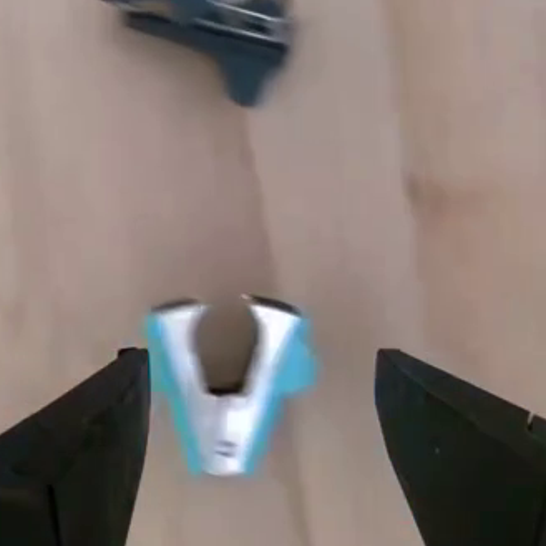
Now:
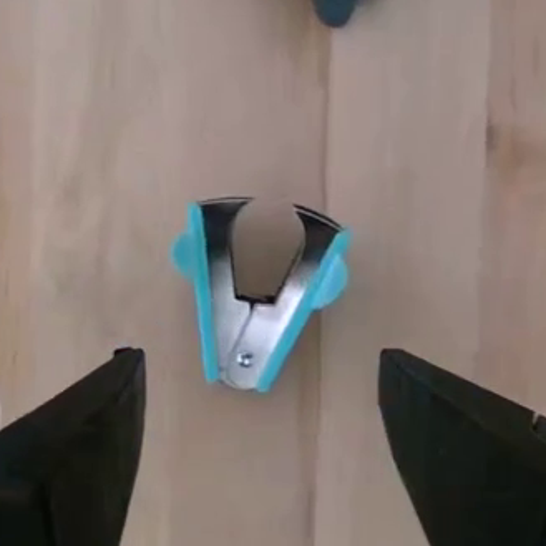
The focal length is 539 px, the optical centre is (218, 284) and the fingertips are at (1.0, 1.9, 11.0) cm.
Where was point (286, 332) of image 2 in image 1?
[260, 417]
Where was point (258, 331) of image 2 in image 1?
[232, 421]
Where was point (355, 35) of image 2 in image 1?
[270, 114]
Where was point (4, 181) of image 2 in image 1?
out of view
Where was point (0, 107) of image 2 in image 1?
out of view
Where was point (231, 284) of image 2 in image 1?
[199, 382]
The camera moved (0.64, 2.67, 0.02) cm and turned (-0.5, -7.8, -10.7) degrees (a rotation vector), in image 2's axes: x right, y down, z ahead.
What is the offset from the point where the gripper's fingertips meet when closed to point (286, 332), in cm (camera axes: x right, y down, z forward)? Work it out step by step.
In image 1: (260, 417)
Lens distortion: small
Without the rotation = (260, 417) rotated by (0.5, 7.8, 10.7) degrees = (309, 427)
Disparity in y = 427 − 332 = 95 px
Pixels from centre = 427 − 284 = 143 px
Depth = (focal length × move down − pixels from centre × move ahead) / disparity = (539 × 2.67 − 143 × 0.02) / 95 = (1439.13 − 2.86) / 95 = 1436.27 / 95 = 15.1 cm
Right of the camera = (x − centre x) × depth / focal length = (286 − 218) × 15.1 / 539 = 1.9 cm
Down from the camera = (y − centre y) × depth / focal length = (332 − 284) × 15.1 / 539 = 1.3 cm
From the fingertips = (right, down, depth) − fingertips = (1.9, 1.3, 15.1) − (1.0, 1.9, 11.0) = (0.9, -0.6, 4.1) cm
Between the fingers? no
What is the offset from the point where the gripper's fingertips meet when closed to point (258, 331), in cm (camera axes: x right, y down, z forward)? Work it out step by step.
In image 1: (232, 421)
Lens distortion: small
Without the rotation = (232, 421) rotated by (0.5, 7.8, 10.7) degrees = (280, 424)
Disparity in y = 424 − 331 = 93 px
Pixels from centre = 424 − 284 = 140 px
Depth = (focal length × move down − pixels from centre × move ahead) / disparity = (539 × 2.67 − 140 × 0.02) / 93 = (1439.13 − 2.8) / 93 = 1436.33 / 93 = 15.4 cm
Right of the camera = (x − centre x) × depth / focal length = (258 − 218) × 15.4 / 539 = 1.1 cm
Down from the camera = (y − centre y) × depth / focal length = (331 − 284) × 15.4 / 539 = 1.3 cm
From the fingertips = (right, down, depth) − fingertips = (1.1, 1.3, 15.4) − (1.0, 1.9, 11.0) = (0.1, -0.6, 4.4) cm
Between the fingers? no
